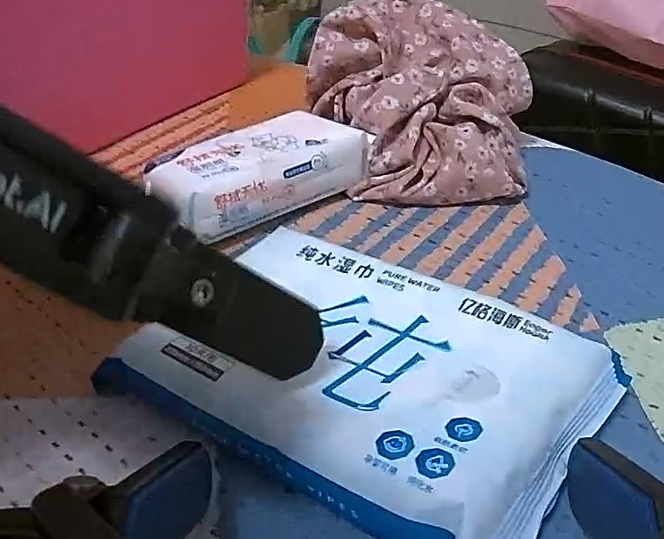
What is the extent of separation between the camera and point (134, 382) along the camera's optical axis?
176 millimetres

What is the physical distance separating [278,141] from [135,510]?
182 mm

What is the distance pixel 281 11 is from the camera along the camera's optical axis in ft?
3.976

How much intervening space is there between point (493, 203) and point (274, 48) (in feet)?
3.372

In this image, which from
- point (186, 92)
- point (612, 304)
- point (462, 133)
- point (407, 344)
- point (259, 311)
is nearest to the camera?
point (259, 311)

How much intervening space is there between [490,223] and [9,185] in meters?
0.198

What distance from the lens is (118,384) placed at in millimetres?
181

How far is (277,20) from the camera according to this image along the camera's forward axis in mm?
1203

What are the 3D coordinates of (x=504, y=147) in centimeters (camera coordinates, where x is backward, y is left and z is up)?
(-25.5, -6.8, 4.9)

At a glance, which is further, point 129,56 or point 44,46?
point 129,56

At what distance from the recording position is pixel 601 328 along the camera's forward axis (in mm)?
202

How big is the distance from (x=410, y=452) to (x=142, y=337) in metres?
0.087

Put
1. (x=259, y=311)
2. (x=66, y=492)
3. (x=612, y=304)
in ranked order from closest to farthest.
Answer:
(x=66, y=492)
(x=259, y=311)
(x=612, y=304)

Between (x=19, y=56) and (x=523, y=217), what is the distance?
21.7 centimetres

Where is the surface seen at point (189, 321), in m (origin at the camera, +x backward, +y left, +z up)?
(-0.125, 0.027, -0.010)

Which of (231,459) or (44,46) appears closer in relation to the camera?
(231,459)

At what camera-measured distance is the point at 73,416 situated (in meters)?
0.176

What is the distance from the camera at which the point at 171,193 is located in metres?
0.229

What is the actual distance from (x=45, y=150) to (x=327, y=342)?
100 mm

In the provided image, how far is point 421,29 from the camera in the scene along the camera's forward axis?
0.920 feet

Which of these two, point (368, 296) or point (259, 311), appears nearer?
point (259, 311)

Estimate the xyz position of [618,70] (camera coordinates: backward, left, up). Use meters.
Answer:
(-0.757, -0.354, 0.254)

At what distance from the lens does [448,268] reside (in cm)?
22.6
